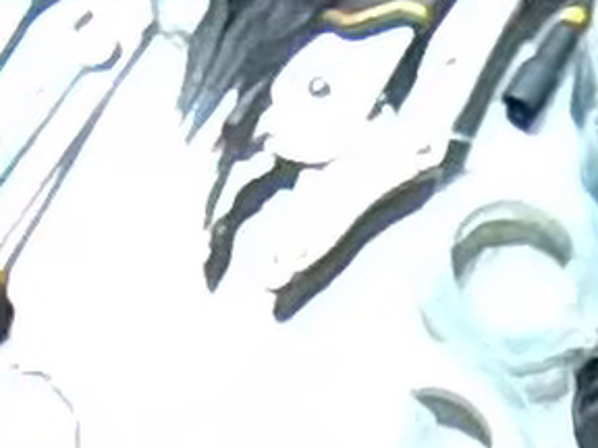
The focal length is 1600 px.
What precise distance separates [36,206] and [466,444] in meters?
0.16

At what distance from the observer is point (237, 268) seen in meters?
0.51

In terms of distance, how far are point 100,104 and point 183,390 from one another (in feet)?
0.33

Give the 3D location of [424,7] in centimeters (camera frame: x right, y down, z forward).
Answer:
(4.0, -7.0, 51.3)

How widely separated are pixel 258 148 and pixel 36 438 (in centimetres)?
11.3

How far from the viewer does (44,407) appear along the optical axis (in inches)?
19.64

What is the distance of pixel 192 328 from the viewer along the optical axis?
0.51m

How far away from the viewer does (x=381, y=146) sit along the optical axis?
0.51 meters

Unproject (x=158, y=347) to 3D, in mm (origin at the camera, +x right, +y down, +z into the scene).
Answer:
(-44, 39, 504)

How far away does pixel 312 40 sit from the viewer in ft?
1.69

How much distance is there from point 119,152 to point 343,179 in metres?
0.07

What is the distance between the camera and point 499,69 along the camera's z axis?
0.52 m

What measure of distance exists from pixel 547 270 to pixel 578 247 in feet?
0.04

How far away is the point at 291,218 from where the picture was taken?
1.667 ft

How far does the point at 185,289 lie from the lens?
51.0cm

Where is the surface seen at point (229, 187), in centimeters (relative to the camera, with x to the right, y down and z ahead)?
(-2.2, -1.1, 50.5)

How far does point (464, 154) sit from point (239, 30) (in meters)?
0.08

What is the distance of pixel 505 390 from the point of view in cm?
48.7
